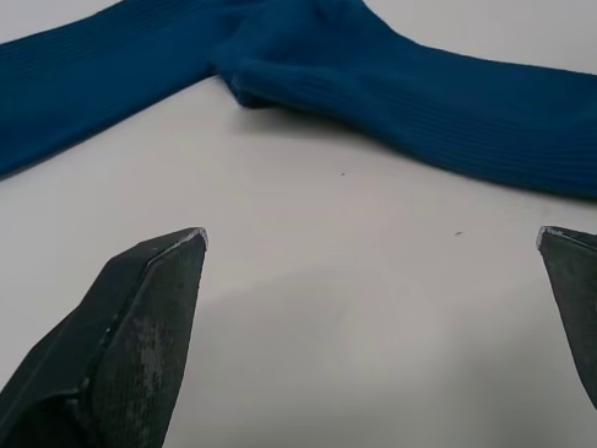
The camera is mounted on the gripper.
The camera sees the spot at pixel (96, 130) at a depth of twenty-one centimetres.
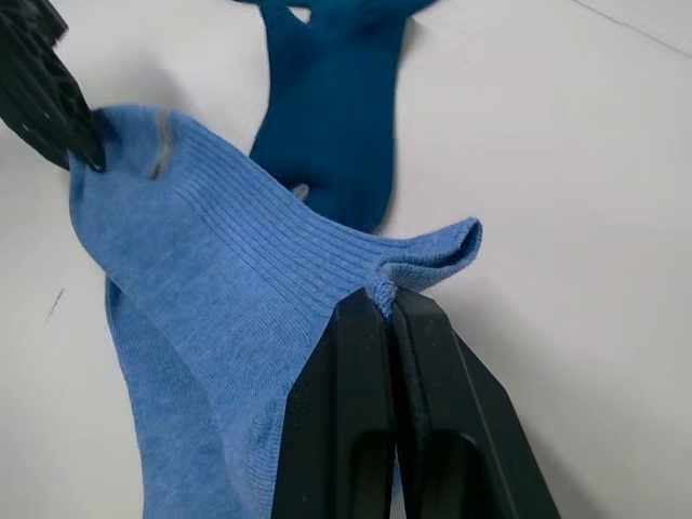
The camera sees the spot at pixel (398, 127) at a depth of twenty-four centimetres.
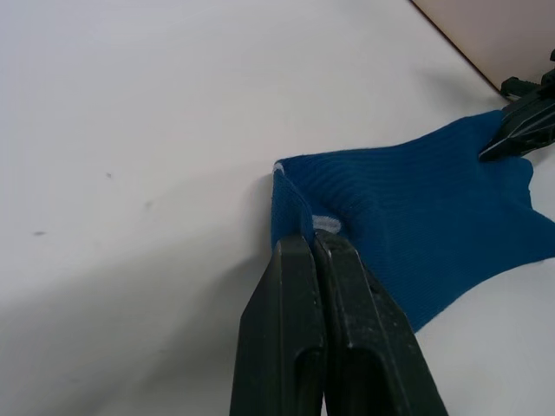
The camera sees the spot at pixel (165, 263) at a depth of twelve centimetres.
